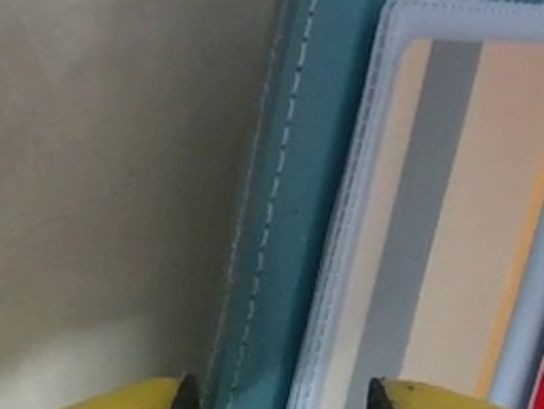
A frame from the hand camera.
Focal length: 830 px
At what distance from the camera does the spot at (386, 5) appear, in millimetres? 90 mm
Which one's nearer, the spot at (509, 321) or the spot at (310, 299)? the spot at (310, 299)
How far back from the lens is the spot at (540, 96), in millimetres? 117 mm
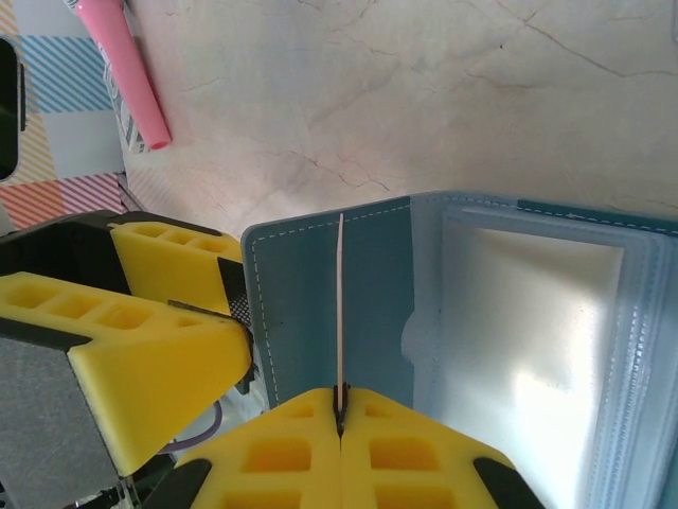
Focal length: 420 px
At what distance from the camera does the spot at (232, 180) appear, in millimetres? 293 mm
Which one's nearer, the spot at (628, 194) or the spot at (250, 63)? the spot at (628, 194)
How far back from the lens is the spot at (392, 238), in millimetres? 137 mm
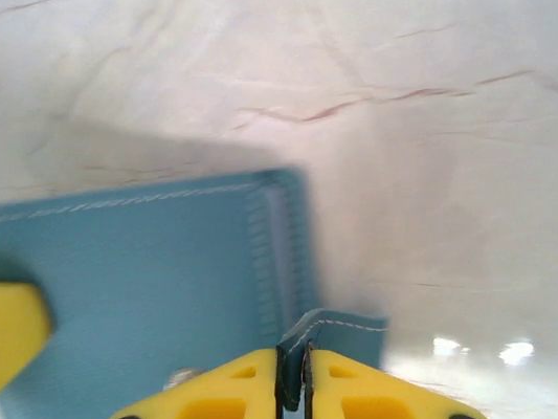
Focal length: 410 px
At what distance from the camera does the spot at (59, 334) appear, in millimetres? 116 mm
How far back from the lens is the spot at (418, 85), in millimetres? 98 mm
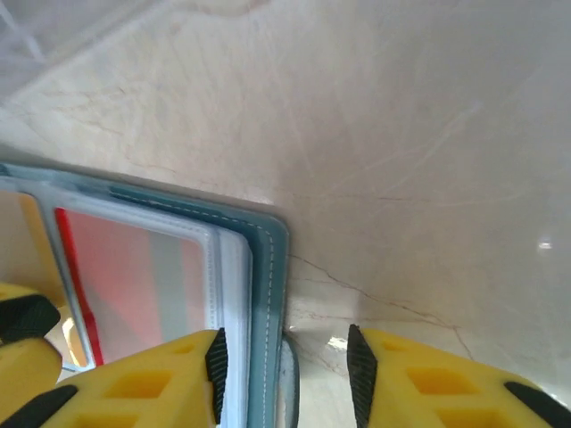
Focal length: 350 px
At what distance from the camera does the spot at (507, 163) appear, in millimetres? 69 mm
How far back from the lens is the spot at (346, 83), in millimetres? 73 mm
